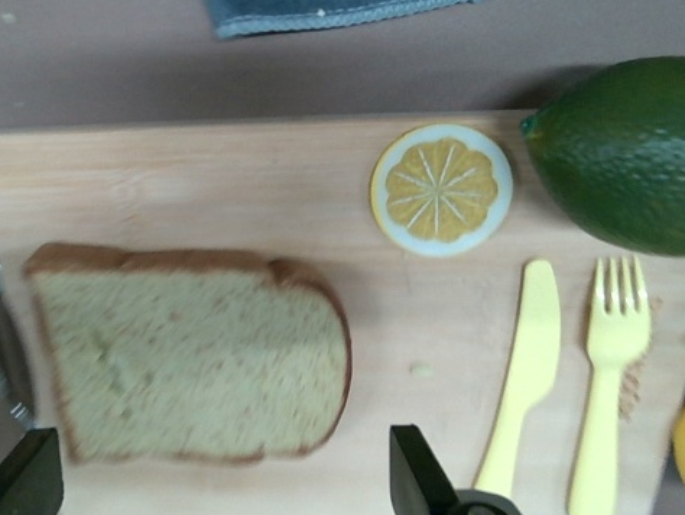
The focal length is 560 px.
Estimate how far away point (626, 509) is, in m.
0.298
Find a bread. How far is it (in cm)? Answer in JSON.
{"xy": [194, 355], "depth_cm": 26.0}
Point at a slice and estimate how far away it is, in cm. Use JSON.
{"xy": [441, 188], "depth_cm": 23.5}
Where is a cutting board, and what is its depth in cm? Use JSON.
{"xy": [281, 185], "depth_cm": 24.3}
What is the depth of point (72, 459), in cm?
28.8
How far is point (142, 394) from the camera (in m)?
0.270
